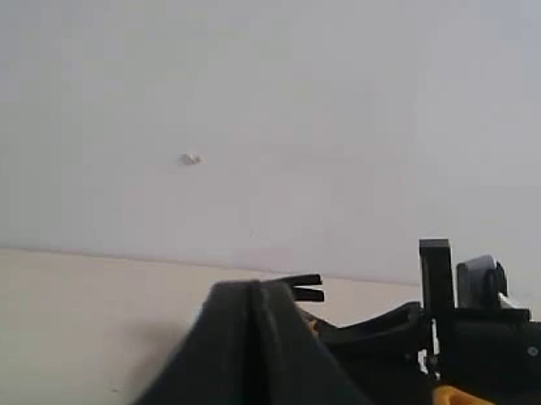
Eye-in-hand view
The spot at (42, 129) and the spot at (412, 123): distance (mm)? 411 mm.
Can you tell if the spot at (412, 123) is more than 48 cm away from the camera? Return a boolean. True
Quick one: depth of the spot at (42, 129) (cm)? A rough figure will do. 64 cm.
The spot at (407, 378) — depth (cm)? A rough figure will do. 37 cm.
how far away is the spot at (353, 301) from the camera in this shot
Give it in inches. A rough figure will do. 30 in.
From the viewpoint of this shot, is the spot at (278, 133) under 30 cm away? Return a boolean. False
